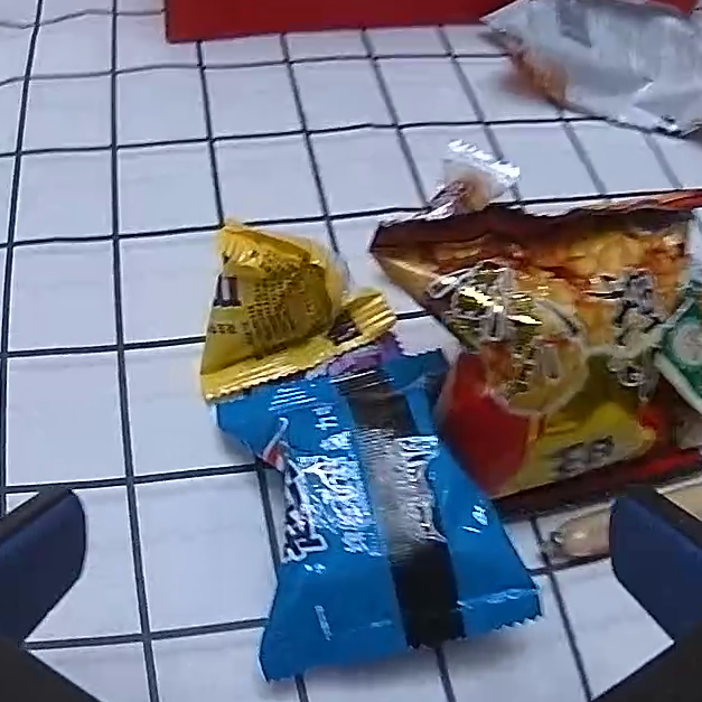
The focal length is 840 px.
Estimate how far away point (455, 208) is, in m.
0.293
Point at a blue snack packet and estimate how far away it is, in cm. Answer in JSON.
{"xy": [399, 555], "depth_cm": 19.2}
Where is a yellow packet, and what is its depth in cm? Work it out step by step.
Pixel: (280, 318)
Opposite edges: (210, 310), (383, 334)
Size in the image = sqrt((383 - 210)^2 + (334 - 310)^2) = 175 px
True size ≈ 5.4 cm
Depth = focal length * true size / size in the image = 840 * 5.4 / 175 = 25.9 cm
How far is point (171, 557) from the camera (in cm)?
22.0
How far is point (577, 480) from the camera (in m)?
0.239
